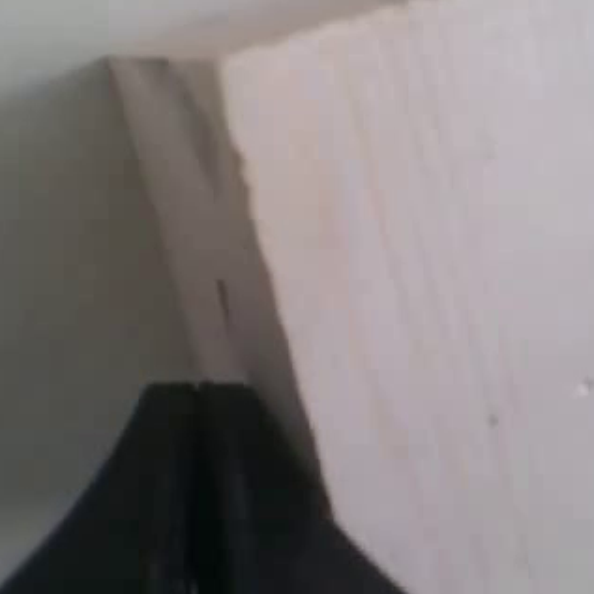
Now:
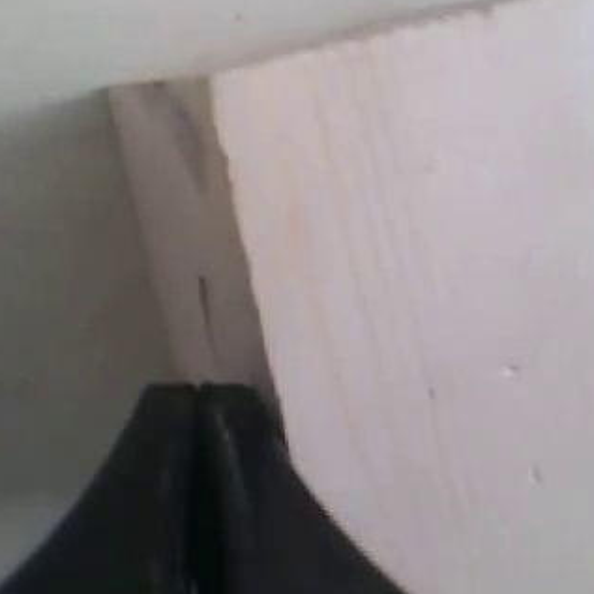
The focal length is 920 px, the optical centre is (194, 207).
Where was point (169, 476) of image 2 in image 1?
on the gripper
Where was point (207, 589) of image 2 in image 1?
on the gripper
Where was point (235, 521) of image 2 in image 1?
on the gripper
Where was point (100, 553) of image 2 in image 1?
on the gripper
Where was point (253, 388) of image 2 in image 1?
on the gripper
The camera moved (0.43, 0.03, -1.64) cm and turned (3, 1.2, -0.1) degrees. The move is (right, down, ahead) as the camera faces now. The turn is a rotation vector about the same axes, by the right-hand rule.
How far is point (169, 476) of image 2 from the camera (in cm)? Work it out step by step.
Match in image 1: it moves with the camera, so can't triangulate
Depth ≈ 9.1 cm
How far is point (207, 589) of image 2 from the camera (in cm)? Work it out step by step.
Match in image 1: it moves with the camera, so can't triangulate
Depth ≈ 9.6 cm
